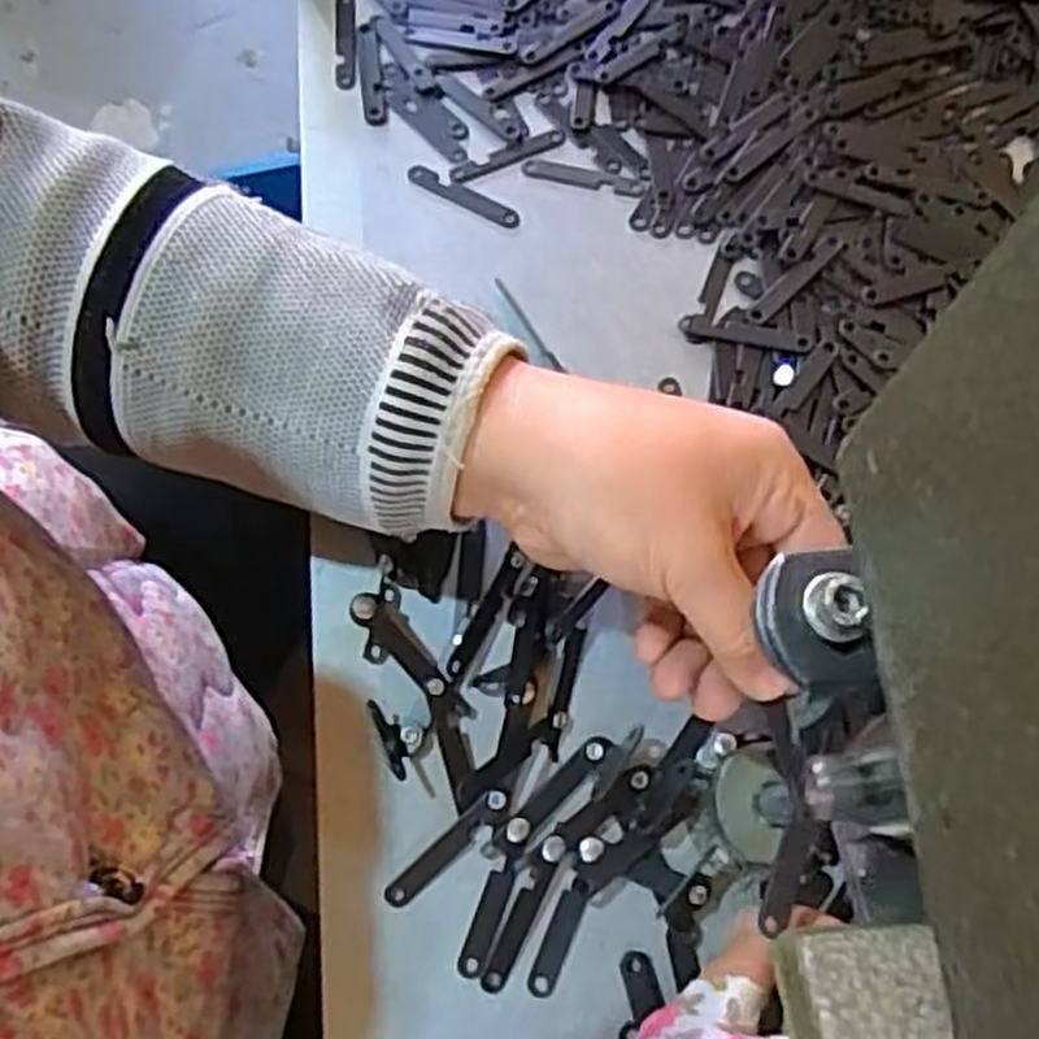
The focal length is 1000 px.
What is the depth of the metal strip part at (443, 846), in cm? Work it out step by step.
Edges: (387, 903), (507, 794)
Physical span ≈ 5.4 cm
Span in the image = √((507 − 387)² + (903 − 794)²) = 162 px
Distance from the camera = focal length × physical span ÷ span in the image = 1000 × 5.4 ÷ 162 = 33.3 cm
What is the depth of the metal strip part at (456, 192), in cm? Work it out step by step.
Edges: (408, 170), (520, 224)
Physical span ≈ 5.2 cm
Span in the image = √((520 − 408)² + (224 − 170)²) = 124 px
Distance from the camera = focal length × physical span ÷ span in the image = 1000 × 5.2 ÷ 124 = 41.9 cm
